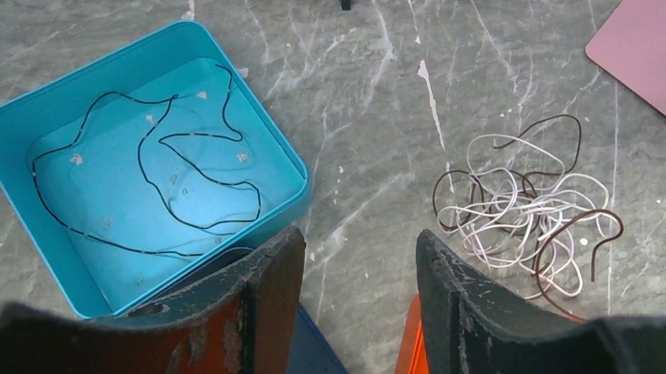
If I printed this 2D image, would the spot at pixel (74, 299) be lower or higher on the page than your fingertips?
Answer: lower
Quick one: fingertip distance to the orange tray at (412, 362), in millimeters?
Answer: 180 millimeters
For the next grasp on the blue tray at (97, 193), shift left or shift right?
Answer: left
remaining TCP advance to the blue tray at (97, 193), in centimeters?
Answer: 12.9 centimeters
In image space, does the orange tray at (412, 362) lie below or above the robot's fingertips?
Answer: below
